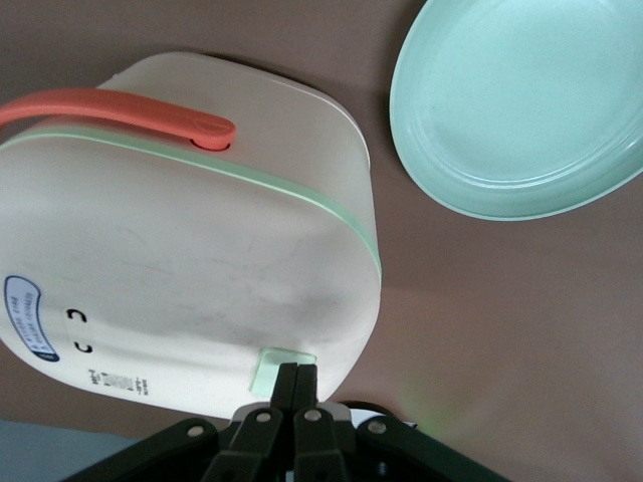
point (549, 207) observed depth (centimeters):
30.5
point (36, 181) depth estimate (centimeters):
14.0
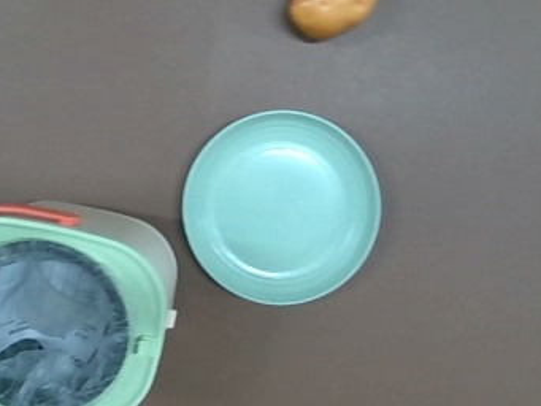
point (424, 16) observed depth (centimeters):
62.8
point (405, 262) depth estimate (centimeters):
65.8
